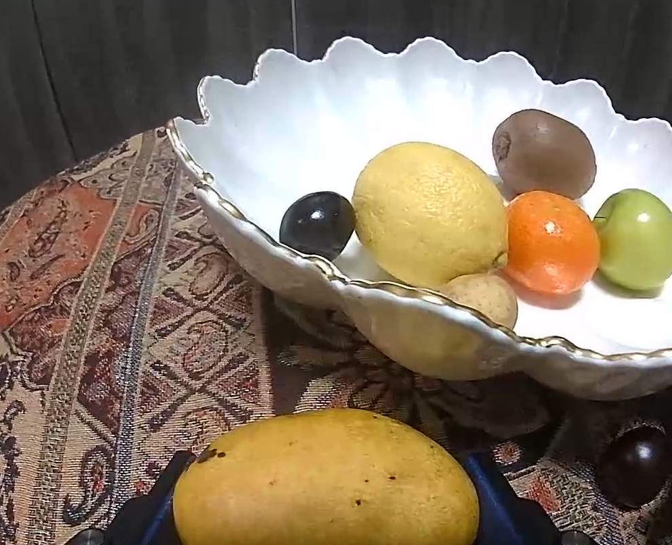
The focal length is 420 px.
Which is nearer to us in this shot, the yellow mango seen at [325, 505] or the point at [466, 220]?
the yellow mango seen at [325, 505]
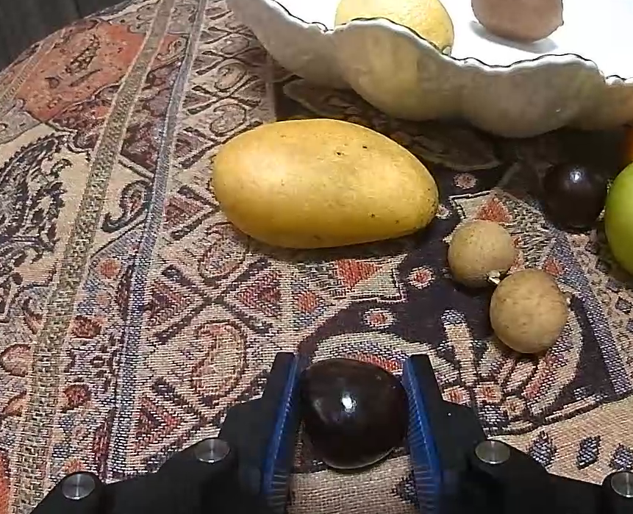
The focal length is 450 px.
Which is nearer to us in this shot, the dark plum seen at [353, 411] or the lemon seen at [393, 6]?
the dark plum
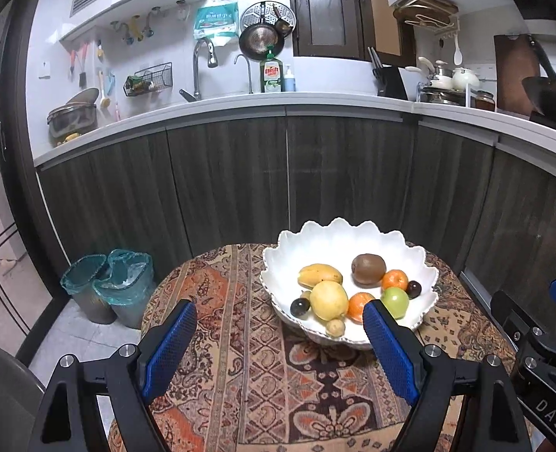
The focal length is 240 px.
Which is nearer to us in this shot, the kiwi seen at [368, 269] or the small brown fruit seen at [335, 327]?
the small brown fruit
